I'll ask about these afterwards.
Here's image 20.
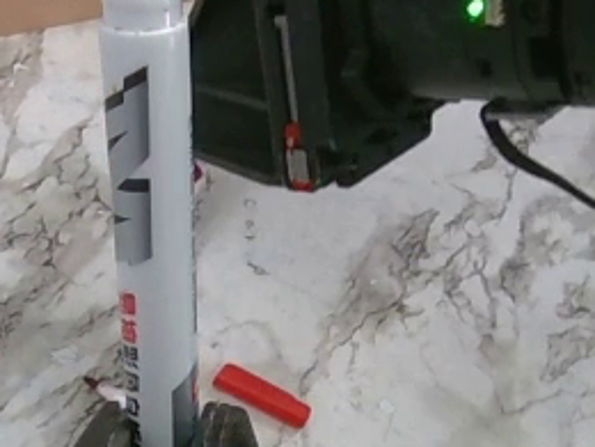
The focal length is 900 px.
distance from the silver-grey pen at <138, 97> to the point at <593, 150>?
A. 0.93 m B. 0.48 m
B

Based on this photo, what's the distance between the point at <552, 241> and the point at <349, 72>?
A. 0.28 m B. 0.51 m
A

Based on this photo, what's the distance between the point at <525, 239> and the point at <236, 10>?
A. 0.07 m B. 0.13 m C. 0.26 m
C

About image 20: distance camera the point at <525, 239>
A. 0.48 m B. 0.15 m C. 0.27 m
A

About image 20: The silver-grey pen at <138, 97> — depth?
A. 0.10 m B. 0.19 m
A

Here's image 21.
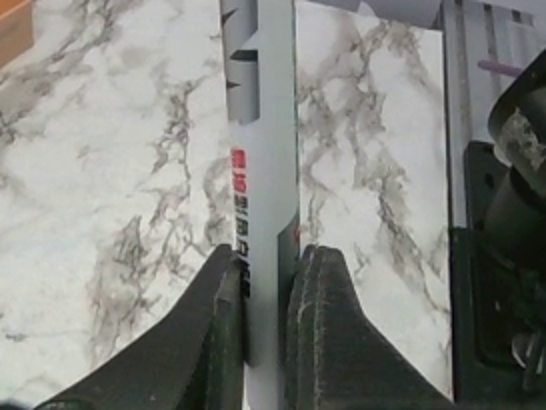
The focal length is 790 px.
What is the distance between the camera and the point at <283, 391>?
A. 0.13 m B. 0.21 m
A

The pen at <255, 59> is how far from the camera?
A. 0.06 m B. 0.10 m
B

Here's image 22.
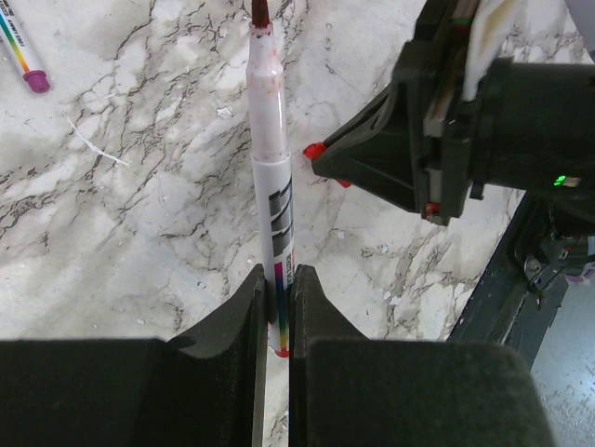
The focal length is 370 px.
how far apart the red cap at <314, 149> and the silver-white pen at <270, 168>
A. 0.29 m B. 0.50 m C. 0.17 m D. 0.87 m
C

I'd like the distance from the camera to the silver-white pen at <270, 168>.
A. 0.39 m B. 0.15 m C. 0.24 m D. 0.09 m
D

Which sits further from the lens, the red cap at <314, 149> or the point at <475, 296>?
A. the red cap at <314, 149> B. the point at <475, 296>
B

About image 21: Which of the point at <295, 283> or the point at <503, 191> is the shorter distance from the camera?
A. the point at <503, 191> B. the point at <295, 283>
B

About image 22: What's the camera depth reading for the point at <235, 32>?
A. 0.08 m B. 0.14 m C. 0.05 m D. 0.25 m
D

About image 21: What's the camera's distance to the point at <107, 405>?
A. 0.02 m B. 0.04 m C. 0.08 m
C

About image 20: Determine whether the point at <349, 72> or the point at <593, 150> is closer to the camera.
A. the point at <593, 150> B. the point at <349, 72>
B

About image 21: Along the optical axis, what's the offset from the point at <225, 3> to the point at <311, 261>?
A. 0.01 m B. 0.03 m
B

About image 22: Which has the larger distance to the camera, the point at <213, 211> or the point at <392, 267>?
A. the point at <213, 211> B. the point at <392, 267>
B

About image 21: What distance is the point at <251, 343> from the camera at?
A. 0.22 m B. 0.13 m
B

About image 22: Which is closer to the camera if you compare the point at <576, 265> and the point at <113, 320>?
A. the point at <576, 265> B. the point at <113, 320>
B

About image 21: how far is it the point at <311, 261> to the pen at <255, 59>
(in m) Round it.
0.04 m

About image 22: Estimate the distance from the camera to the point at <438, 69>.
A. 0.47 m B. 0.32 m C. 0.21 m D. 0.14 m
D

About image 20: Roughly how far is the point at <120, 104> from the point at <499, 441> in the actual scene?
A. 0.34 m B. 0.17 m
A

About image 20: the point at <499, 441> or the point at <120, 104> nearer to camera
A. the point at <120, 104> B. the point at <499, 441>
A

